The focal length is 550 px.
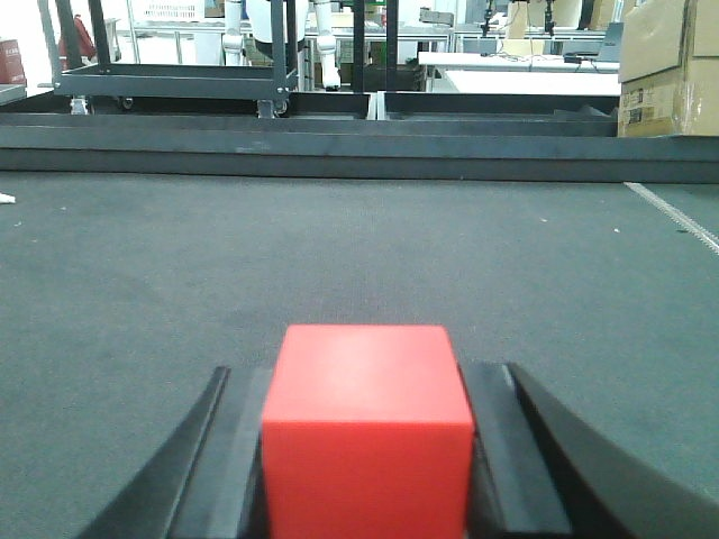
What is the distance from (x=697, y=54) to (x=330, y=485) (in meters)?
1.007

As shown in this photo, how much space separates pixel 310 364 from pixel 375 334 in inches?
0.67

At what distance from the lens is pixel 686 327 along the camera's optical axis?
550mm

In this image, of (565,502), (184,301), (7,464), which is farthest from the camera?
(184,301)

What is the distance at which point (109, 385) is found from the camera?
468 millimetres

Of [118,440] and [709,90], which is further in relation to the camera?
[709,90]

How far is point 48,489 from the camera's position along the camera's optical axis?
0.371 meters

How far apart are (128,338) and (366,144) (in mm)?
539

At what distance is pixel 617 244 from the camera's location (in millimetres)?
731

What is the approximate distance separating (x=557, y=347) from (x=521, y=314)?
0.196 feet

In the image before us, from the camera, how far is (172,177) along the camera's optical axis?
0.948 meters

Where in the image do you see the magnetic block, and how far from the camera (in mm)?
(366,432), 87 mm

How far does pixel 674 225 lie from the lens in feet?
2.584

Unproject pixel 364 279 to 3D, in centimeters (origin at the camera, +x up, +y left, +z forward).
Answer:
(-3.3, -0.5, 64.2)

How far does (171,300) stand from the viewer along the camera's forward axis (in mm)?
593

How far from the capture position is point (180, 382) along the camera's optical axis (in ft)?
1.550

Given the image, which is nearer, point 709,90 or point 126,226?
point 126,226

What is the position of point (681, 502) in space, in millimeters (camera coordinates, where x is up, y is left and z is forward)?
(-32, -41, 71)
